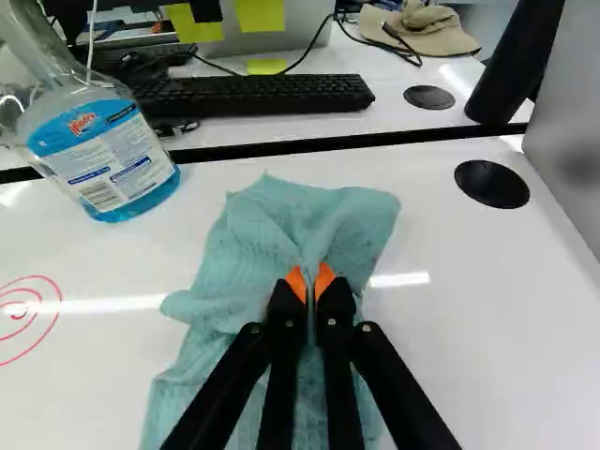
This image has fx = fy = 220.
**how far is it pixel <483, 377> to the green towel at <271, 231>**
About 8.1 inches

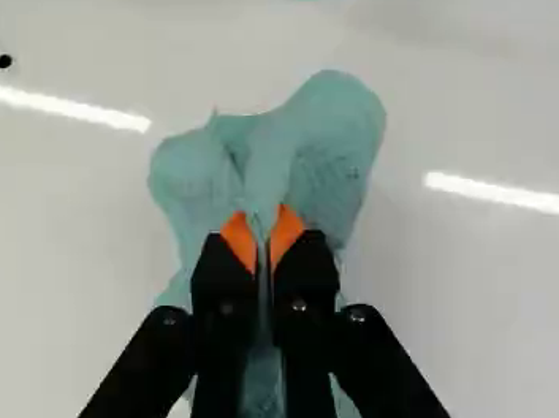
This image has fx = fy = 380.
**how far is it pixel <265, 75> to pixel <195, 11>**
About 4.3 inches

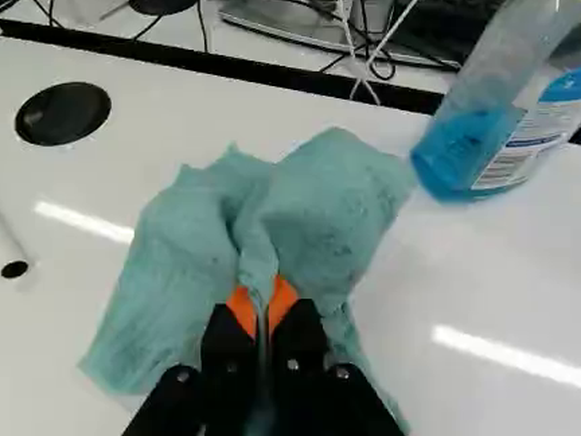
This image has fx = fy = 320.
**how far is it the round black disc at <63, 113> to pixel <182, 27>**
About 6.5 inches

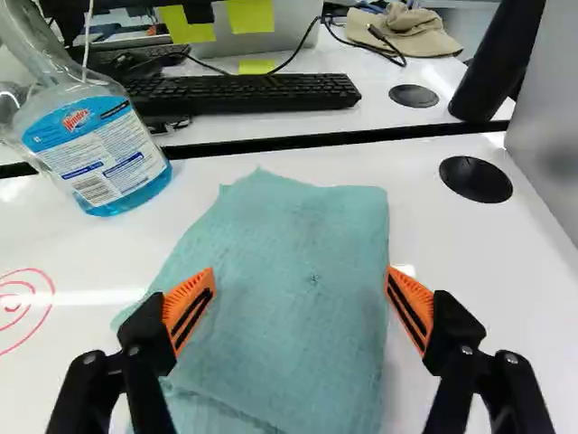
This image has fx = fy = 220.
**how far is it the green towel at <298, 262> to pixel <377, 298>**
About 2.9 inches

